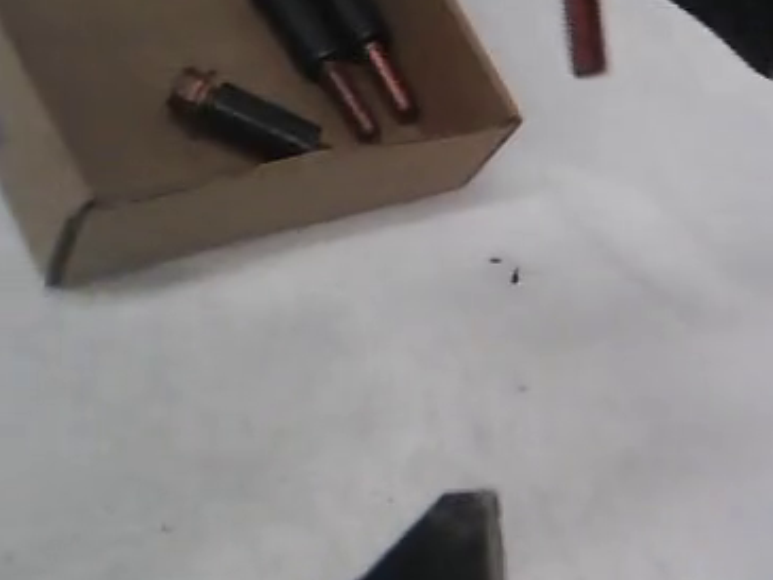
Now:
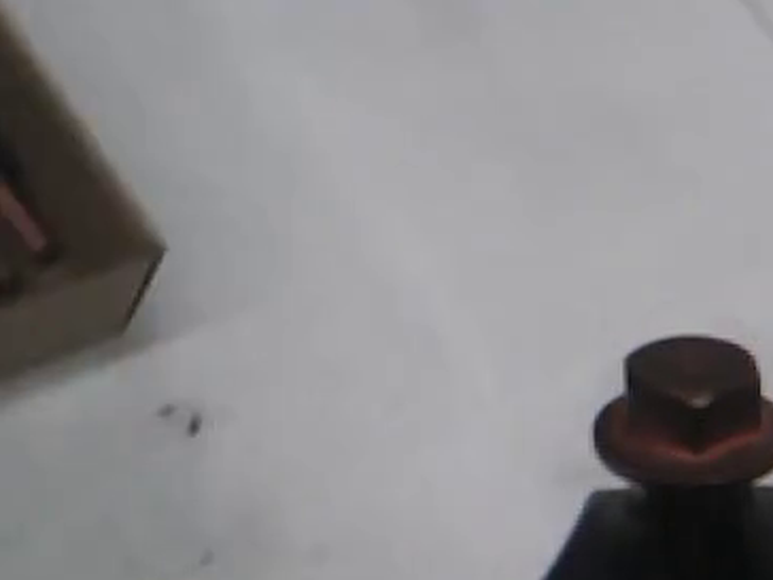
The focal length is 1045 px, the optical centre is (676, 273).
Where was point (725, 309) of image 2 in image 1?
out of view
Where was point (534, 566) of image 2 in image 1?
out of view
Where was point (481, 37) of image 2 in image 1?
out of view
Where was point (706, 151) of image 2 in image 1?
out of view
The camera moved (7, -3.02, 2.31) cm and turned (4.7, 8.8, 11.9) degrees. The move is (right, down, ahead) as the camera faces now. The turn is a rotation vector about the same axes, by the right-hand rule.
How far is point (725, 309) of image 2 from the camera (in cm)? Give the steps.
In image 1: out of view, so can't triangulate
Depth by eye ≈ 57.6 cm
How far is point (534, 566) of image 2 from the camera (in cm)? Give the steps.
In image 1: out of view, so can't triangulate
Depth by eye ≈ 41.7 cm
